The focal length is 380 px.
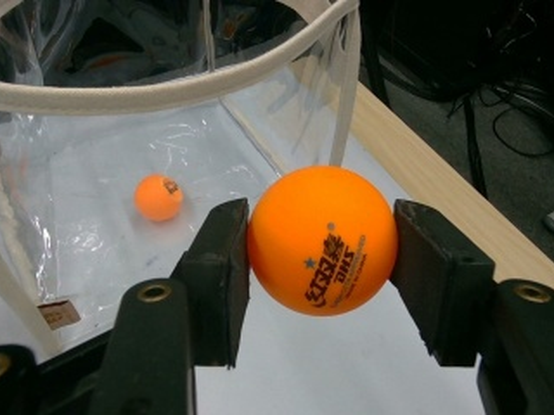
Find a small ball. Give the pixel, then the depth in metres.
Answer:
(158,197), 0.321 metres

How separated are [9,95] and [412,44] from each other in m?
1.634

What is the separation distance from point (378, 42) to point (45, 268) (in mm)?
1587

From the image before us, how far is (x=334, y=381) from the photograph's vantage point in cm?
27.9

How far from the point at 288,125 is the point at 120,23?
0.634ft

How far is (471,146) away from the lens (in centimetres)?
137.6

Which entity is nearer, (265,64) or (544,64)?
(265,64)

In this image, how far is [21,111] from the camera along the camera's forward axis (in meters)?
0.128

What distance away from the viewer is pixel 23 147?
0.379 metres

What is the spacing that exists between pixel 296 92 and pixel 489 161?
1158mm

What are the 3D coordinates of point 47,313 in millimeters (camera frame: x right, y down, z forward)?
(-147, 68, 245)

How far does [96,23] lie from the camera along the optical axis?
1.076 feet

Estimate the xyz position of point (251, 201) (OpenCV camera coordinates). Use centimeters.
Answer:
(-2.4, -0.6, 36.7)

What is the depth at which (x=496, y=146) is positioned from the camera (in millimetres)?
1401

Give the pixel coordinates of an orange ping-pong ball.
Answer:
[322,239]

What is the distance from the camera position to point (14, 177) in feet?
1.174

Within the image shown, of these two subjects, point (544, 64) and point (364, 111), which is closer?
point (364, 111)

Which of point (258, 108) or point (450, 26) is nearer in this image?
point (258, 108)

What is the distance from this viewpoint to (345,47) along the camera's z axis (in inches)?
8.88
